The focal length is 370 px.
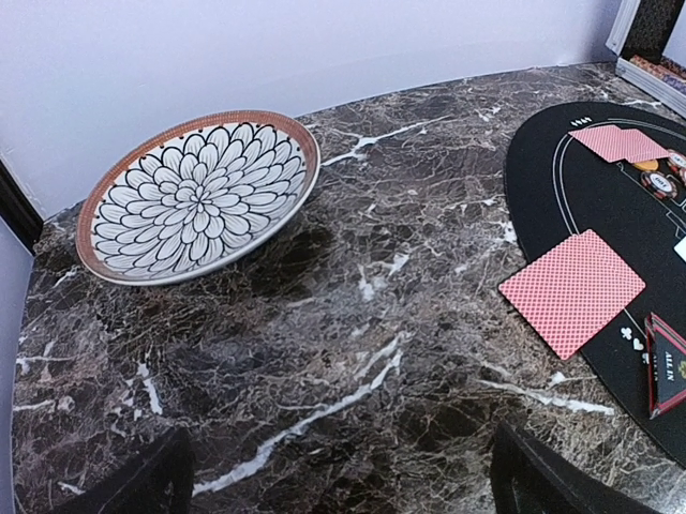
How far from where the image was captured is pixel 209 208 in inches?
11.03

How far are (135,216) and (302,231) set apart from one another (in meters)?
0.15

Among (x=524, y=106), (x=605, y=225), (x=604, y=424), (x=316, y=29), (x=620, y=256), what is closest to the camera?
(x=604, y=424)

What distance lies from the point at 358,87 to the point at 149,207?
0.28 m

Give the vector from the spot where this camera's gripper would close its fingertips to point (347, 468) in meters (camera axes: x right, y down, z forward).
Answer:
(0.004, 0.048, 0.067)

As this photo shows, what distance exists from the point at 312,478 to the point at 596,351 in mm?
175

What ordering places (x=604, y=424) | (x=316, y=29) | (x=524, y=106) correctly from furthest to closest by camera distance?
(x=524, y=106) > (x=316, y=29) > (x=604, y=424)

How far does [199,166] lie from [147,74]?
12.0cm

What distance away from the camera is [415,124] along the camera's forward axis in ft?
1.14

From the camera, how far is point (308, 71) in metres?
0.37

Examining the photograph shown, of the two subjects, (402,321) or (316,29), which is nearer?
(402,321)

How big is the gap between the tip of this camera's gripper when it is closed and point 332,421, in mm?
89

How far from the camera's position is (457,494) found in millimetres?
144

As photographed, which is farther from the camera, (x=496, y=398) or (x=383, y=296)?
(x=383, y=296)

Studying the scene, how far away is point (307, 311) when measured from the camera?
222mm

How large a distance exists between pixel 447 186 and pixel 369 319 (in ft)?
0.44

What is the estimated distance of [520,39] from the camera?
42.7 centimetres

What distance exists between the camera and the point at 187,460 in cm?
8.8

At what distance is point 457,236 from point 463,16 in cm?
33.0

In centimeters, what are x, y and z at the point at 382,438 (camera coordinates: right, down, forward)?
(2.4, 9.0, 16.8)

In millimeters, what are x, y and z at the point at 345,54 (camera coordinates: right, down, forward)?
(14, -232, 374)

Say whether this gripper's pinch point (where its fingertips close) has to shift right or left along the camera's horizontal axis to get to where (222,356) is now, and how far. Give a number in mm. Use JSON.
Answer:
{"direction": "left", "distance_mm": 69}

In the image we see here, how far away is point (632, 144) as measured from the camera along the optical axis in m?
0.30

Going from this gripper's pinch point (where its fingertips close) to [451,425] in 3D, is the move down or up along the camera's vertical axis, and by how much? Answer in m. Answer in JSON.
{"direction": "down", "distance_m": 0.031}

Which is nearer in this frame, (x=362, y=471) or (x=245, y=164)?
(x=362, y=471)

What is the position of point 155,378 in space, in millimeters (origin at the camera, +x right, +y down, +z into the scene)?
(-109, 74, 200)

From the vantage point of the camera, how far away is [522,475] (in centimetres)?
7.1
